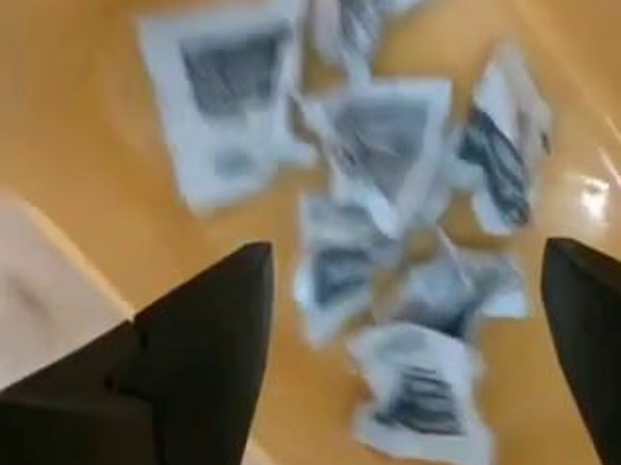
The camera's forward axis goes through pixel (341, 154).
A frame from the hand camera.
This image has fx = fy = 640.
Query: position of the white packet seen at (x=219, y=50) wrt camera, x right, y down, z forward, units cm?
Result: (-3.5, -2.9, 17.9)
